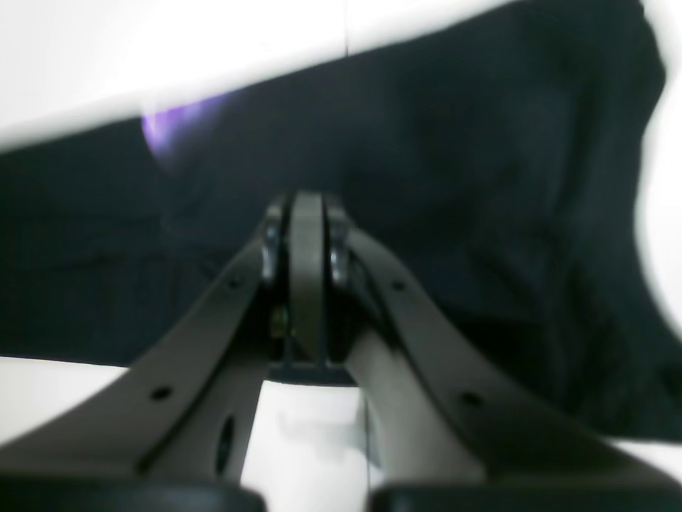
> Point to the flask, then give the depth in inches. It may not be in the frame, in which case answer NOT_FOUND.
NOT_FOUND
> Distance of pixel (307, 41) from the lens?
The depth of pixel (307, 41) is 8.6 inches.
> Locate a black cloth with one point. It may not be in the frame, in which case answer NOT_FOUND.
(462, 177)
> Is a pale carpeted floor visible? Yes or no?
no
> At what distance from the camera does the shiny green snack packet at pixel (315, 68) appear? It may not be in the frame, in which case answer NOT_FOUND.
NOT_FOUND
